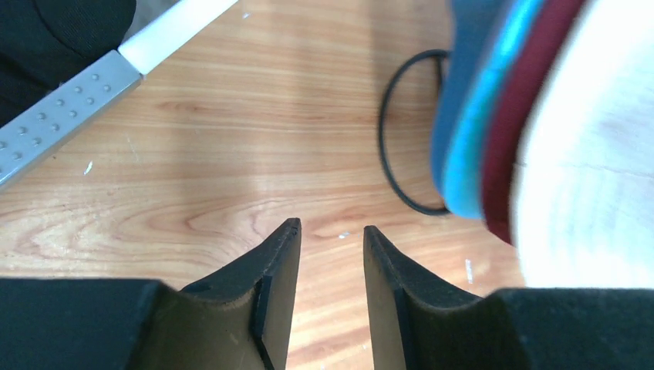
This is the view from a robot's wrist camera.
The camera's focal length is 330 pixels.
Query: Give the horizontal offset in the image from the fingertips to the beige hat located at [582, 192].
A: left by 10.0 cm
B: right by 10.0 cm
Result: B
Query: The beige hat located at [582, 192] is how far from the camera?
A: 7.2 cm
B: 13.1 cm
Result: B
